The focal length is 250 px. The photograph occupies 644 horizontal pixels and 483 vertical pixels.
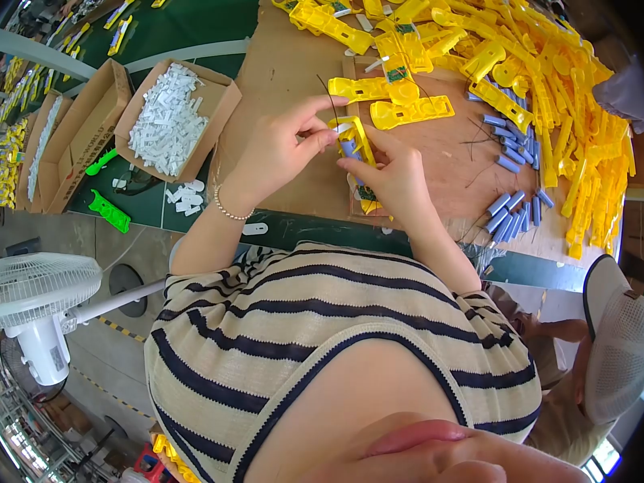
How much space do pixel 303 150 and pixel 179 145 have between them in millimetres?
295

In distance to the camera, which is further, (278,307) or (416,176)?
(416,176)

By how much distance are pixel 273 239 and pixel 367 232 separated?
0.17 meters

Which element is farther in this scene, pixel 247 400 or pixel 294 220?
pixel 294 220

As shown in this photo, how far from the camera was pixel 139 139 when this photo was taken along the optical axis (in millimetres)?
369

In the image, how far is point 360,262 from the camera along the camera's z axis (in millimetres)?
285

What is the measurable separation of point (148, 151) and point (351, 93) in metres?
0.40

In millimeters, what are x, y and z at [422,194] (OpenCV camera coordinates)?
(119, -55, 271)

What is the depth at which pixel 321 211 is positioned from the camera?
16.98 inches

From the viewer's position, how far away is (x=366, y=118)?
0.38 meters

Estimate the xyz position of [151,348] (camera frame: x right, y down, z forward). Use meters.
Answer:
(-0.166, 0.106, 0.184)

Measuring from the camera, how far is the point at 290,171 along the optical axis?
250 millimetres

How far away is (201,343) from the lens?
0.627ft

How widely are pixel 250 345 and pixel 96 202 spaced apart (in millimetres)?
572

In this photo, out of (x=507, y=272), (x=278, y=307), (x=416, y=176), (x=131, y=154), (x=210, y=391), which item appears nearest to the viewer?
(x=210, y=391)

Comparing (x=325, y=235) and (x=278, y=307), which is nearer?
(x=278, y=307)

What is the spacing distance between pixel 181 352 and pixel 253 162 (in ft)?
0.65

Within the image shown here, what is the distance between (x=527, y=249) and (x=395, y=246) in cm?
34.2

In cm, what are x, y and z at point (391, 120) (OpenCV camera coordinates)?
(12.2, -20.6, 37.5)

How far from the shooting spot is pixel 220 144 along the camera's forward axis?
1.361 feet

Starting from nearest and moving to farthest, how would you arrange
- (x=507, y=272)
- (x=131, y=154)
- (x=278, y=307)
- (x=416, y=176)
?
(x=278, y=307) < (x=416, y=176) < (x=131, y=154) < (x=507, y=272)

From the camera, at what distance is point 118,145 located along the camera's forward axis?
14.09 inches

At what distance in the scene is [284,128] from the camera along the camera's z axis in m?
0.22
